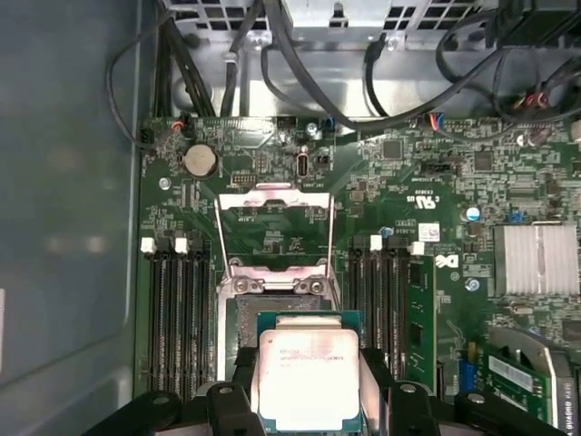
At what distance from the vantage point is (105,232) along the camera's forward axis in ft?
0.646

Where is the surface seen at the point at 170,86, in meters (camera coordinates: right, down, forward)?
(-0.083, -0.095, 0.253)

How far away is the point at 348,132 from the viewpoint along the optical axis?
23.2 cm

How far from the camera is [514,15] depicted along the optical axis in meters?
0.166

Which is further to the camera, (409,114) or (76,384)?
(409,114)

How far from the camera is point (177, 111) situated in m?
0.252

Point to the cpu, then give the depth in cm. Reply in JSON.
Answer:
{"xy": [309, 376], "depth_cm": 15.4}

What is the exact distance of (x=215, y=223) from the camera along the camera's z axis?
233mm

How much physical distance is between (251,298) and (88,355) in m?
0.091

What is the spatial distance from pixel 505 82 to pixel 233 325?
0.781 feet

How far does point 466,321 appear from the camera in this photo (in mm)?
222

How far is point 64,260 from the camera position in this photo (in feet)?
0.527

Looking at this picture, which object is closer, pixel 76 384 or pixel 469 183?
pixel 76 384

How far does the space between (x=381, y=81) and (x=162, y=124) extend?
151mm

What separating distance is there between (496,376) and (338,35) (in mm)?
187

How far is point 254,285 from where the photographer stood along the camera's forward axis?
0.715 feet

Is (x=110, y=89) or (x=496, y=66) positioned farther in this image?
(x=496, y=66)

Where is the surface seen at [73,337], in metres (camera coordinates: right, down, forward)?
(-0.101, 0.054, 0.168)
